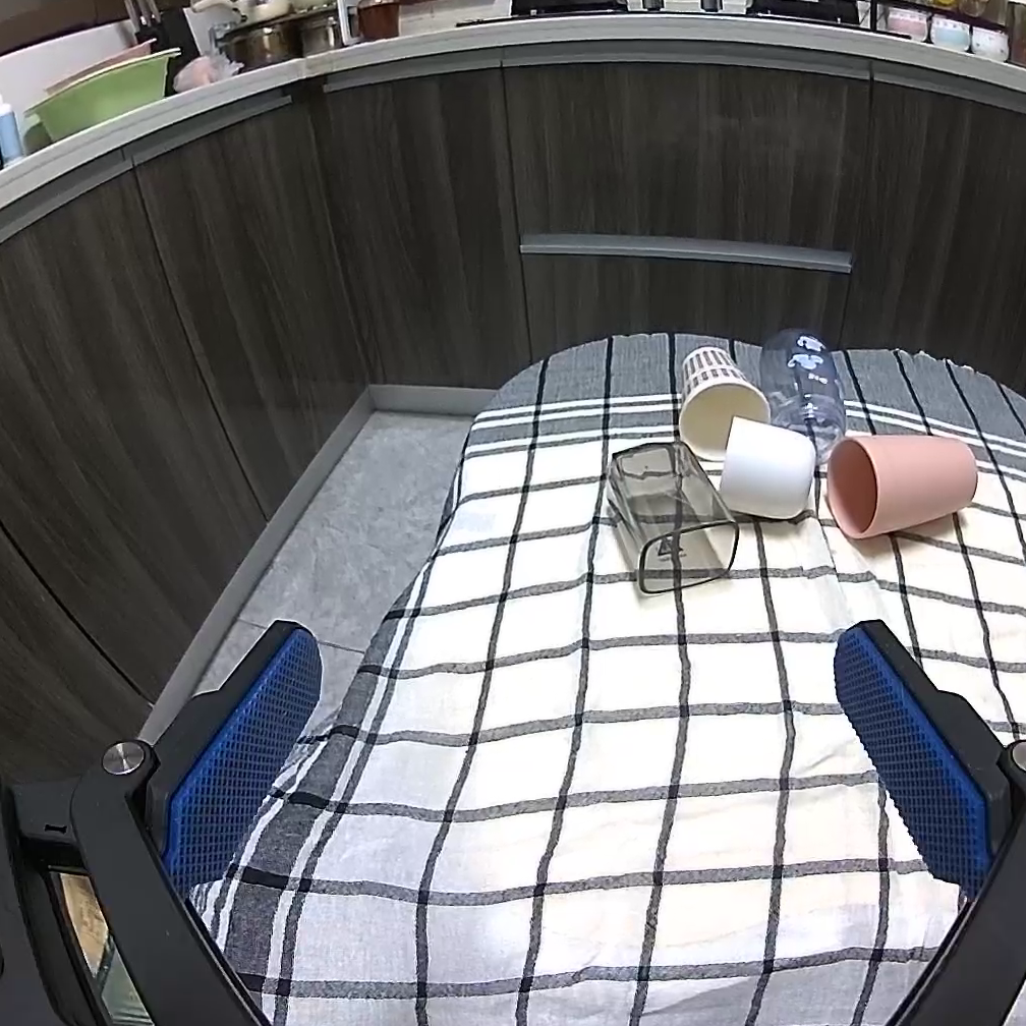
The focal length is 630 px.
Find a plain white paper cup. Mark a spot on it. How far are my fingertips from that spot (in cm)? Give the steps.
Where the fingertips would meet: at (576, 610), depth ≈ 13.1 cm
Plain white paper cup: at (767, 471), depth ≈ 42.3 cm
Ahead = object depth - fingertip depth = 42.3 - 13.1 = 29.2 cm
Right of the fingertips ≈ 13.3 cm
Down from the fingertips ≈ -1.8 cm
Distance = sqrt(ahead^2 + right^2 + down^2) = sqrt(29.2^2 + 13.3^2 + (-1.8)^2) = 32.1 cm
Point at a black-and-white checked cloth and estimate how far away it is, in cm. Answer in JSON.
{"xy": [586, 825], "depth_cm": 28.4}
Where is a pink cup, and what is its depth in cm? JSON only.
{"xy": [898, 480], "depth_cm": 39.2}
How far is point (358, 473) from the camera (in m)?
1.267
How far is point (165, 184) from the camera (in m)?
0.679
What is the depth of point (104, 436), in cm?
63.8
